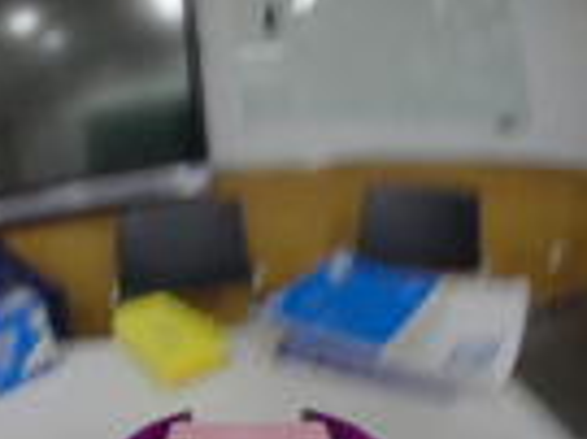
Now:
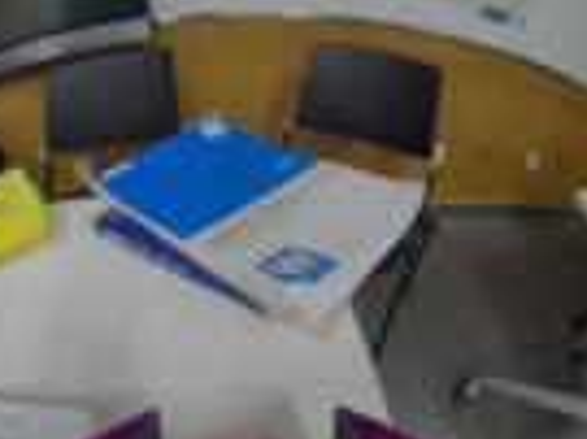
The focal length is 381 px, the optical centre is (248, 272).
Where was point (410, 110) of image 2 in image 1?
[457, 235]
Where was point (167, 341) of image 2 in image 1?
[392, 430]
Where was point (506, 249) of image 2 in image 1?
[546, 346]
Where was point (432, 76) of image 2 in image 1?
[471, 200]
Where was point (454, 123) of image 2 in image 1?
[485, 240]
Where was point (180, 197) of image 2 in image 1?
[348, 320]
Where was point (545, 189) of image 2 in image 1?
[570, 279]
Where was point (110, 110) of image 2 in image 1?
[185, 256]
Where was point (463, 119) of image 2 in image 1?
[492, 234]
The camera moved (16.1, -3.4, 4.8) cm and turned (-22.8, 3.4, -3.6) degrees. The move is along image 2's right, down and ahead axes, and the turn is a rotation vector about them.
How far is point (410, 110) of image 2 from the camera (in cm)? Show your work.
Same point in image 1: (457, 235)
Lens distortion: too large to triangulate
Depth ~ 95.2 cm
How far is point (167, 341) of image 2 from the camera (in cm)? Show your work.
Same point in image 1: (392, 430)
Lens distortion: too large to triangulate
Depth ~ 27.9 cm
